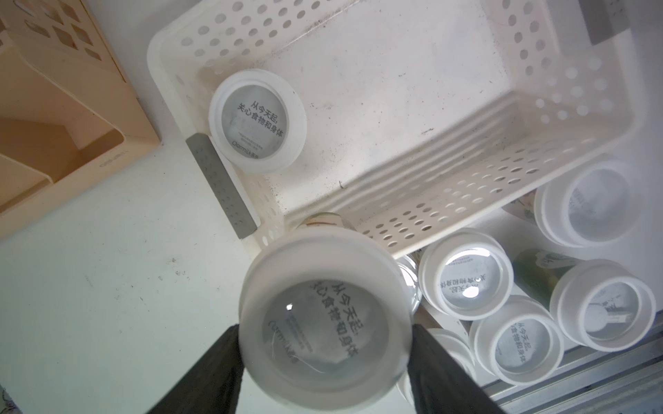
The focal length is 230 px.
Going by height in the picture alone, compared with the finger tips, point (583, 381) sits lower.
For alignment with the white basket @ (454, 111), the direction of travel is right.
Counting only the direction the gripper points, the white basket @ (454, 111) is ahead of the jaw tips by 18.6 cm.
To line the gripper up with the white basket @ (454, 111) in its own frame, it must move 6.1 cm up.
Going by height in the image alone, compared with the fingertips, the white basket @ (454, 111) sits higher.
